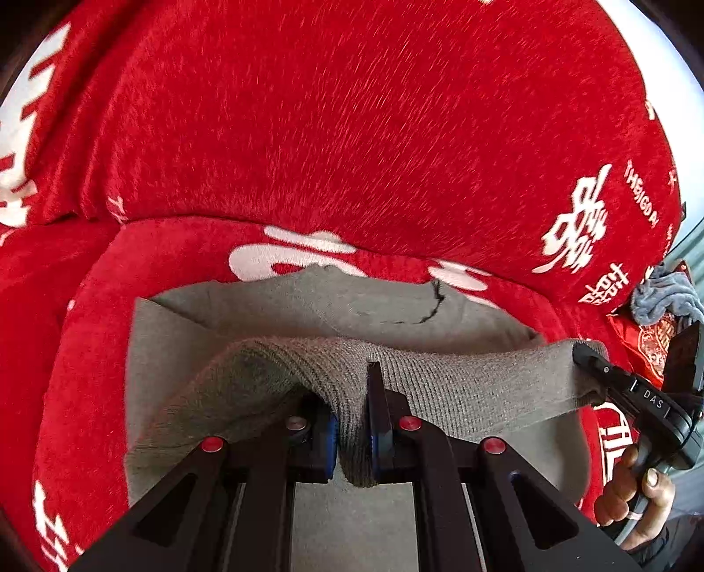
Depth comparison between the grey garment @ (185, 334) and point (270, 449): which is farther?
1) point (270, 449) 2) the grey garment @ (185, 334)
2
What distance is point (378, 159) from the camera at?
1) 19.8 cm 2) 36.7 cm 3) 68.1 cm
1
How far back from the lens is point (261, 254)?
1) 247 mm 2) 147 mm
1
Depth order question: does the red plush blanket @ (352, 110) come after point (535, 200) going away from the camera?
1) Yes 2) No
2
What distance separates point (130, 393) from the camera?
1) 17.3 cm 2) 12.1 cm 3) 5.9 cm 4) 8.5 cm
2
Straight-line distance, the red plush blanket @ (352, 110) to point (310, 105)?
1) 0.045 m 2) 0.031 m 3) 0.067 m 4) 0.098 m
2
